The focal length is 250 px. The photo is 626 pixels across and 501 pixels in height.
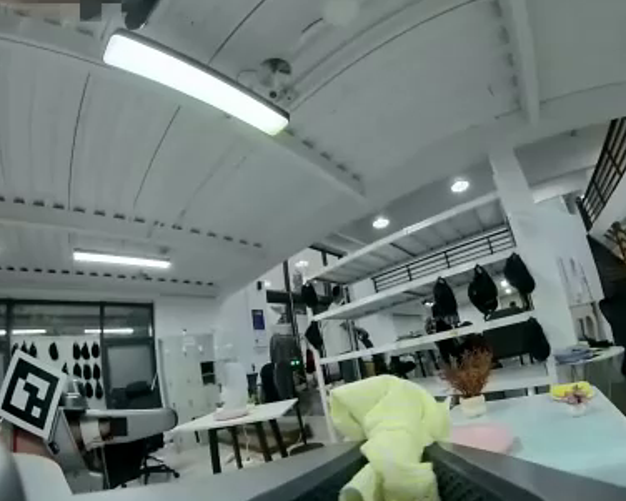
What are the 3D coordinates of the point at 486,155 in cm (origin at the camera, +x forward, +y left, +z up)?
(204.0, -156.5, 101.3)

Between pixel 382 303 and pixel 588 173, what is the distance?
6926mm

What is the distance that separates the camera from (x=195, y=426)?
1.35 metres

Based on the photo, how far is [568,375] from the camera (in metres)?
0.88

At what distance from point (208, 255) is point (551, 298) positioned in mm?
4336

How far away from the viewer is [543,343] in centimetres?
92.7

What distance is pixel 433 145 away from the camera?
2.42 metres

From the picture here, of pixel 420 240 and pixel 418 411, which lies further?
pixel 420 240

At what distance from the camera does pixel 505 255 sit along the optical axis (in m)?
1.28

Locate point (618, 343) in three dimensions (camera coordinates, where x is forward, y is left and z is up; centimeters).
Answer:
(77.9, -198.4, -49.8)

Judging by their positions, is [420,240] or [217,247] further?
[217,247]

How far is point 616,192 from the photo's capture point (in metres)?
2.62

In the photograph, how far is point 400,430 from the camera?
0.261 feet

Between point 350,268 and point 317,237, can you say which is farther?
point 317,237

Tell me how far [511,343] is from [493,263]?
873mm

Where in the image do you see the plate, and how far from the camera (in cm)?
[486,438], 45.8 cm

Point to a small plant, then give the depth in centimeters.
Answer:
[465,375], 71.4 centimeters

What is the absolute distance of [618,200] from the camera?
8.873 feet

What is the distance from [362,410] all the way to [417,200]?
5061 millimetres
